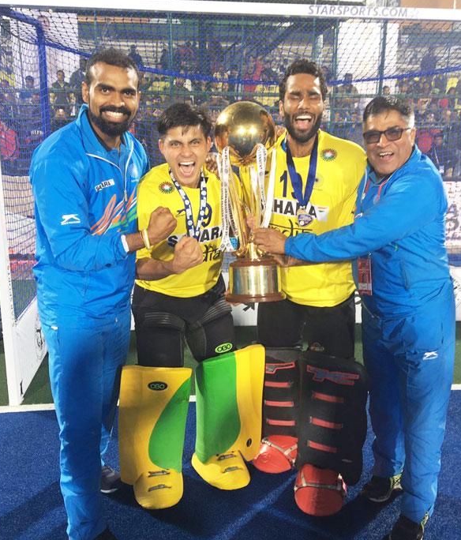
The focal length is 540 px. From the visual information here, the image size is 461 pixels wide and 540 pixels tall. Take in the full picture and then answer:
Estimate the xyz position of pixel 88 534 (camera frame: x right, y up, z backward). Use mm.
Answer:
(-585, -1087, -2216)

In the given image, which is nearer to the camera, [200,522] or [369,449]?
[200,522]

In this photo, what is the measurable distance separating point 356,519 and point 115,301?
59.5 inches

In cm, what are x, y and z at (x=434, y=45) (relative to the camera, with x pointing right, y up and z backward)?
(417, 458, -1113)

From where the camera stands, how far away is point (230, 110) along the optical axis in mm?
2410

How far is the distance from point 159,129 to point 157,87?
6.73m

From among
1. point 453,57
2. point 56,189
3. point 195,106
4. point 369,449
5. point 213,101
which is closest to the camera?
point 56,189

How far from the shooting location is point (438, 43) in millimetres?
11571

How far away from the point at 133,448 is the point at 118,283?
87cm

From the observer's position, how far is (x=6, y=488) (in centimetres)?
279

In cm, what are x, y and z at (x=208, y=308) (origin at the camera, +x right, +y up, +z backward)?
(-11, -19, -272)

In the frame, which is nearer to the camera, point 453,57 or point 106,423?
point 106,423

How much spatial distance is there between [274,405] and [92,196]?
151 cm

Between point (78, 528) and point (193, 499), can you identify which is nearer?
point (78, 528)

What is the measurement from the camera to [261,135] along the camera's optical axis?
240 centimetres

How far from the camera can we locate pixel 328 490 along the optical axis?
261 cm

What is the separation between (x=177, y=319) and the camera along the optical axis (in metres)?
2.63

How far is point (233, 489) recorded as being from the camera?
2.76m

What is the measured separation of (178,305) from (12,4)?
2.04 m

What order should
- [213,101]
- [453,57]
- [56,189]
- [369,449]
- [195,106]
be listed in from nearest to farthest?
[56,189]
[195,106]
[369,449]
[213,101]
[453,57]

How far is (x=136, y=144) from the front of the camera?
2.67m

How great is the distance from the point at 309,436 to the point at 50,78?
4.76 metres

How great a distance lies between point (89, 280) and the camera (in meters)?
2.21
